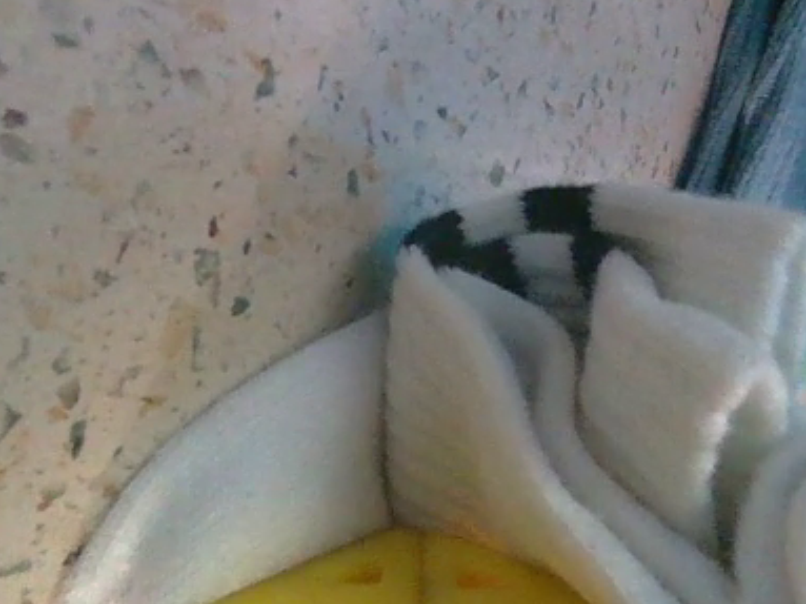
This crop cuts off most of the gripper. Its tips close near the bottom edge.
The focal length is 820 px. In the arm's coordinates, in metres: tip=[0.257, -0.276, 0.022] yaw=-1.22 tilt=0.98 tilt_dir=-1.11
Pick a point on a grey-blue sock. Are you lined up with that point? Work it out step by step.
Grey-blue sock: at (796, 51)
Going straight down, the gripper lands at: (328, 536)
Error right in the image ≈ 0.134 m
Error up in the image ≈ 0.047 m
Image right, in the arm's axes = (cos(yaw), sin(yaw)) = (cos(-1.22), sin(-1.22)) = (0.344, -0.939)
Image up, in the arm's axes = (-sin(yaw), cos(yaw)) = (0.939, 0.344)
Move = error right × image right + error up × image up = 0.134 × (0.344, -0.939) + 0.047 × (0.939, 0.344) = (0.090, -0.110) m
New position = tip + move = (0.257, -0.276) + (0.090, -0.110) = (0.347, -0.386) m
Distance to move = √(0.090² + (-0.110)²) = 0.142 m
Lined up (within 0.02 m)? 0.142 ≥ 0.02, so no
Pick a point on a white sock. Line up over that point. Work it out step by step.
White sock: at (575, 409)
Going straight down, the gripper lands at: (328, 536)
Error right in the image ≈ 0.006 m
Error up in the image ≈ 0.023 m
Image right, in the arm's axes = (cos(yaw), sin(yaw)) = (cos(-1.22), sin(-1.22)) = (0.344, -0.939)
Image up, in the arm's axes = (-sin(yaw), cos(yaw)) = (0.939, 0.344)
Move = error right × image right + error up × image up = 0.006 × (0.344, -0.939) + 0.023 × (0.939, 0.344) = (0.024, 0.002) m
New position = tip + move = (0.257, -0.276) + (0.024, 0.002) = (0.281, -0.274) m
Distance to move = √(0.024² + 0.002²) = 0.024 m
Lined up already (within 0.02 m)? 0.024 ≥ 0.02, so no
